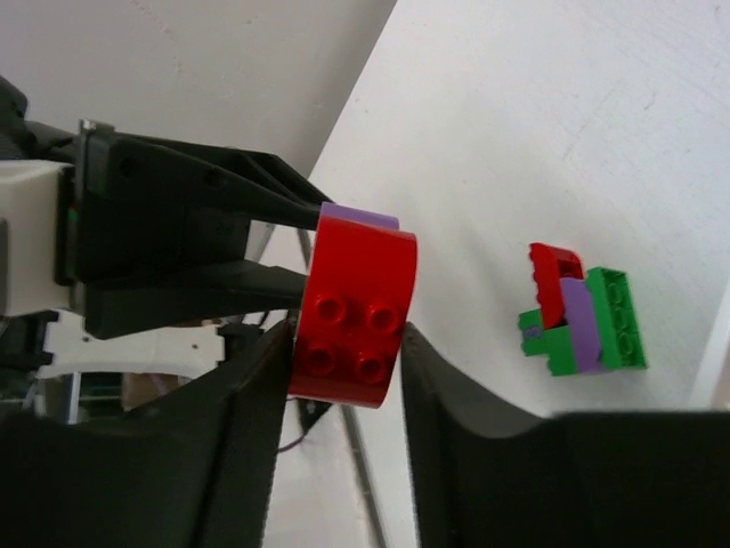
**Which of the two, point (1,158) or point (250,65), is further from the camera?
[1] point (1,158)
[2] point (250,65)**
2

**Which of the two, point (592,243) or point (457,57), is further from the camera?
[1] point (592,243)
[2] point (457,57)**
2

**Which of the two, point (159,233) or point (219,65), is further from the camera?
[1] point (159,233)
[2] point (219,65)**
2

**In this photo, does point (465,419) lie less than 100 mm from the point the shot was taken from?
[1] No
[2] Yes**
2

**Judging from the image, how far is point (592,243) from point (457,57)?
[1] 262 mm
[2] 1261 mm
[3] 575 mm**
1

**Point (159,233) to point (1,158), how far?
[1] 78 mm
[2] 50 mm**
1

